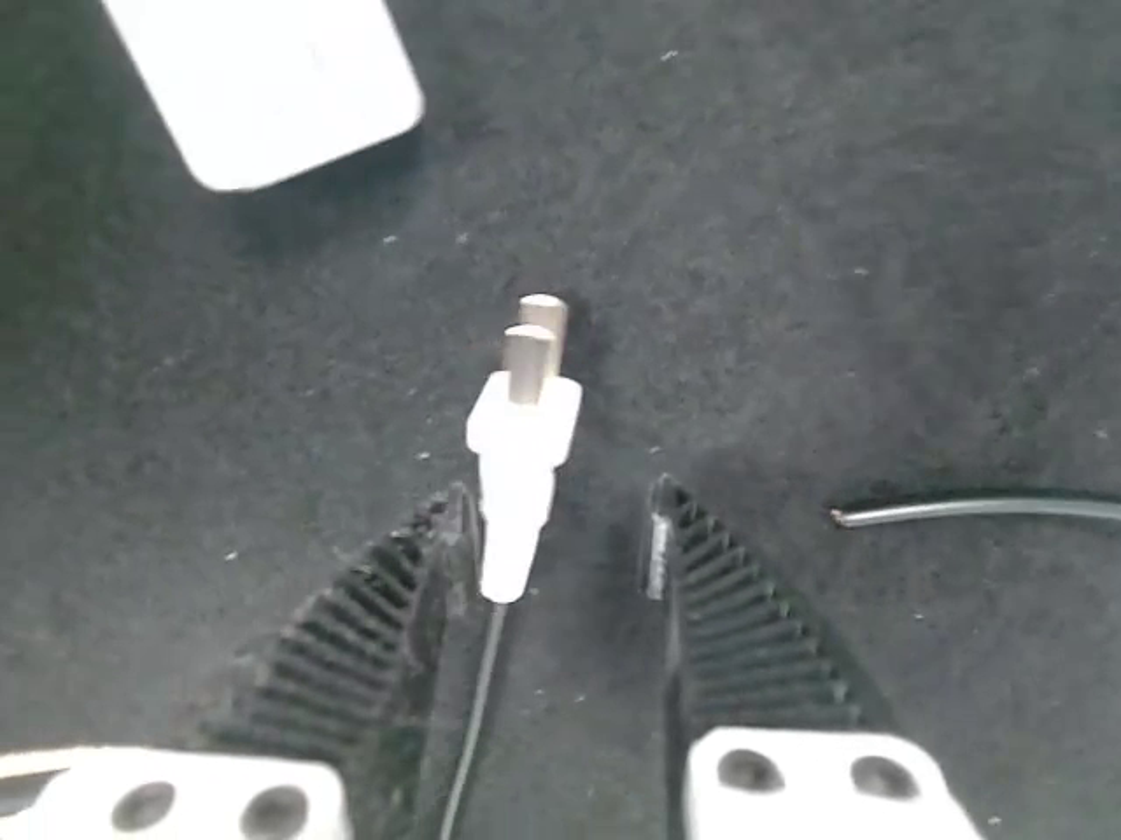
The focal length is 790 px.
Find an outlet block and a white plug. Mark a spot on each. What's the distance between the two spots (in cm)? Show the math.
Outlet block: at (261, 77), depth ≈ 11.3 cm
White plug: at (522, 440), depth ≈ 11.4 cm
Offset across the image ≈ 6.3 cm
Depth offset = 11.4 - 11.3 = 0.1 cm
Distance = √(offset across the image² + depth offset²) = √(6.3² + 0.1²) = 6.3 cm
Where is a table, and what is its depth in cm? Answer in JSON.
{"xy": [876, 210], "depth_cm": 12.9}
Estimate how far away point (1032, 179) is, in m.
0.129
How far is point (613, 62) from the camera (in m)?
0.118
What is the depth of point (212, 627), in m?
0.145
